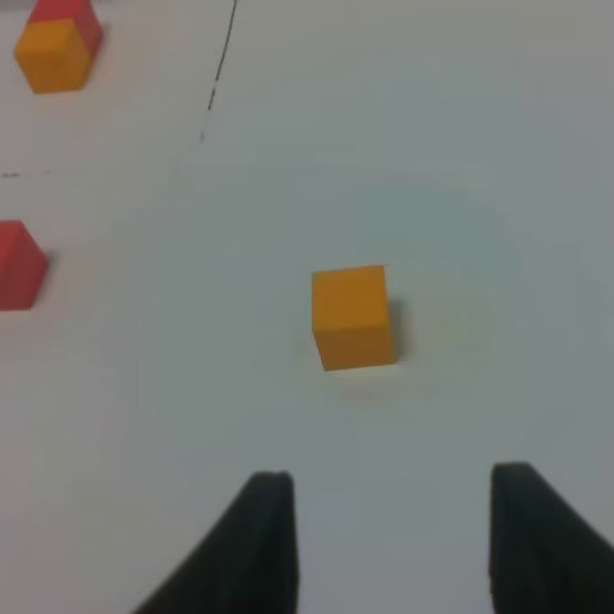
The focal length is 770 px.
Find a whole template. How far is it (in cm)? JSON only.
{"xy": [58, 44], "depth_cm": 59.2}
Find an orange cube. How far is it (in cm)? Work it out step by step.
Position in the image: (354, 316)
Edge pixels: (346, 269), (357, 368)
Size in pixels = sqrt((357 - 346)**2 + (368 - 269)**2) = 100 px
Actual size ~ 5.4 cm
Depth = focal length * actual size / size in pixels = 770 * 5.4 / 100 = 41.6 cm
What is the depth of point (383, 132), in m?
0.544
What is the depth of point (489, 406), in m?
0.395
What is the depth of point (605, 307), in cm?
42.5
